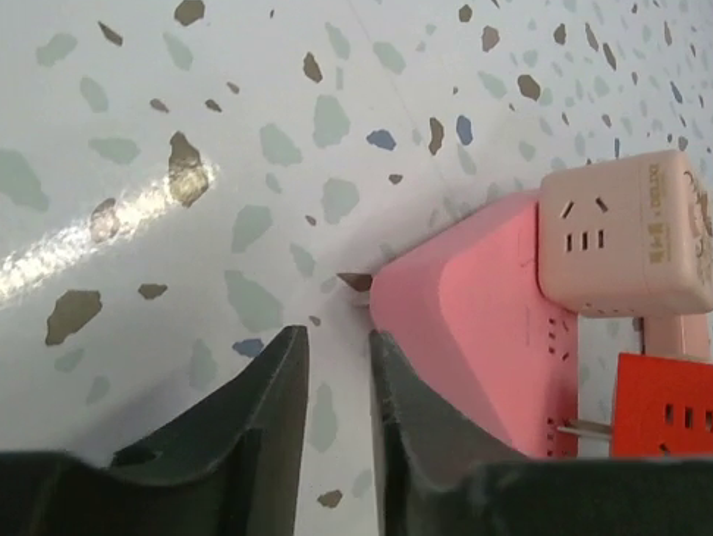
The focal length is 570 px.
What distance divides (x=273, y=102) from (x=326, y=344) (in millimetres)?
94

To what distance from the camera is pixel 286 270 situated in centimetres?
21.1

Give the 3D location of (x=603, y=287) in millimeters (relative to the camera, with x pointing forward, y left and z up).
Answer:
(218, -95, -7)

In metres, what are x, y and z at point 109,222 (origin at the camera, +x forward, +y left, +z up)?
(0.176, 0.076, 0.014)

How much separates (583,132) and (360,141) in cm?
18.4

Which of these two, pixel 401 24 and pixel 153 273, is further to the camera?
pixel 401 24

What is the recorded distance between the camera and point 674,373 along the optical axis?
209 millimetres

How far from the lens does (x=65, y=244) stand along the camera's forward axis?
0.17m

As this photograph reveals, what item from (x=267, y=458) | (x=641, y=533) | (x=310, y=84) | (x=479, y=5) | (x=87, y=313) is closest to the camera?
(x=641, y=533)

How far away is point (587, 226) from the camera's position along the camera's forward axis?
0.745ft

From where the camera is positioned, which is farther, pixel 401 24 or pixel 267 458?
pixel 401 24

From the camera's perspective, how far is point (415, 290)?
0.635ft

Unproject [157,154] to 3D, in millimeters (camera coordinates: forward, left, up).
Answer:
(188, 65, 37)

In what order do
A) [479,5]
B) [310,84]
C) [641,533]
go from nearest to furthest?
1. [641,533]
2. [310,84]
3. [479,5]

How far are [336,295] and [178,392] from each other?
7.0 cm

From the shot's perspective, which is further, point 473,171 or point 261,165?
point 473,171

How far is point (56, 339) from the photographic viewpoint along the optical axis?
0.16m

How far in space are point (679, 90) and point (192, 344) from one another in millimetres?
455

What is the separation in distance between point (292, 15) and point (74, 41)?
0.288ft

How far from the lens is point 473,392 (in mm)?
200

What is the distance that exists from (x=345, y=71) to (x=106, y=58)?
9.8 cm

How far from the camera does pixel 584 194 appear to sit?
23.1 cm

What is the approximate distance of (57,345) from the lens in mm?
163
